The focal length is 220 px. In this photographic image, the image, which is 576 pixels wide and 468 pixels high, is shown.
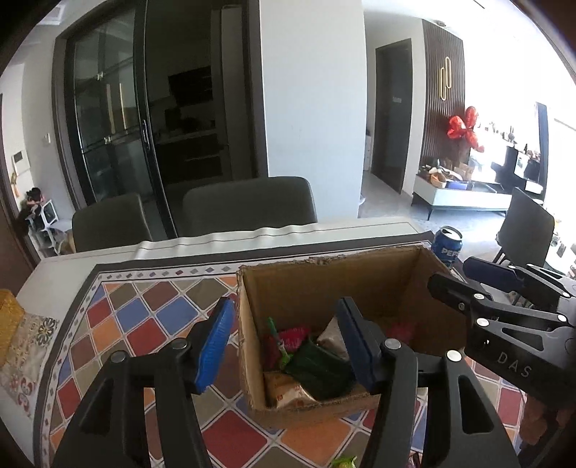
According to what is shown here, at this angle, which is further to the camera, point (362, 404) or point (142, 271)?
point (142, 271)

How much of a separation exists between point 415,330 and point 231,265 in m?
0.375

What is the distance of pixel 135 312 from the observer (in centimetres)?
35.2

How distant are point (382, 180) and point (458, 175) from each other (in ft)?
4.294

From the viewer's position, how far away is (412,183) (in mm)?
2283

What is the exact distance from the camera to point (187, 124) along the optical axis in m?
2.718

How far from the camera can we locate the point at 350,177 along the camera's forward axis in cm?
132.8

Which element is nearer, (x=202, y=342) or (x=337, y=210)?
(x=202, y=342)

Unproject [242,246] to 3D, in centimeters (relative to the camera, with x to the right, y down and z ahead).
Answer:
(-10.2, 0.2, 52.2)

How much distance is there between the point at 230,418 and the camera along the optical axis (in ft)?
0.700

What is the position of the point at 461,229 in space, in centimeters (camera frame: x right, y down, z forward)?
(195.1, -17.2, 187.6)

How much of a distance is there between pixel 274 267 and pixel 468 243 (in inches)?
92.71

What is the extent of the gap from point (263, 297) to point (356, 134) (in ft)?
4.102

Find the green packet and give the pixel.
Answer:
(317,365)

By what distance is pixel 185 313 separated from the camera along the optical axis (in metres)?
0.359

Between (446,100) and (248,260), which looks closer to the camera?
(248,260)

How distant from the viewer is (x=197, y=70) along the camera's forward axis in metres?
2.212

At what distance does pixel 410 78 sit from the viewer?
1.757 m
